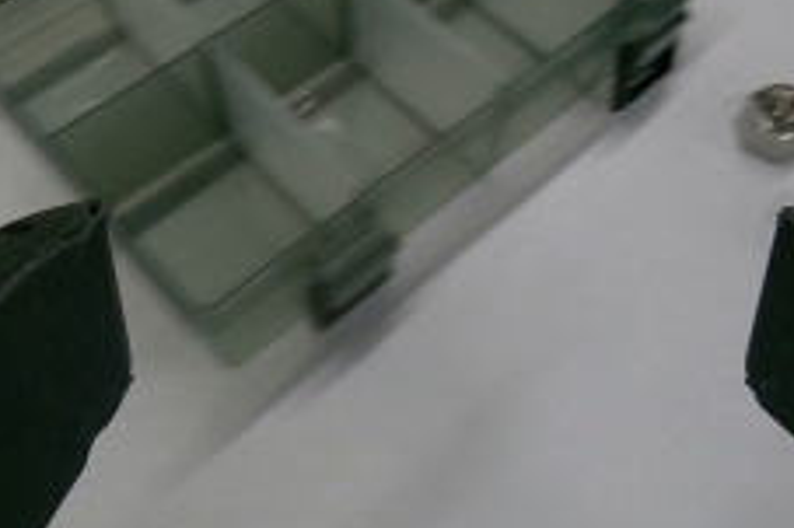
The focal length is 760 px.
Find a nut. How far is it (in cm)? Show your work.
Position in the image: (785, 120)
Endpoints: (781, 85), (781, 159)
Apparent size = 159 - 85 = 74 px
Physical size ≈ 2.3 cm
Distance from the camera = focal length * physical size / apparent size = 760 * 2.3 / 74 = 23.6 cm
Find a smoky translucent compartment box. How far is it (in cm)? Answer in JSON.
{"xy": [274, 61], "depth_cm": 22.3}
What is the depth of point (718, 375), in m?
0.20
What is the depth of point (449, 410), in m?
0.20
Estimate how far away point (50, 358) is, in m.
0.08
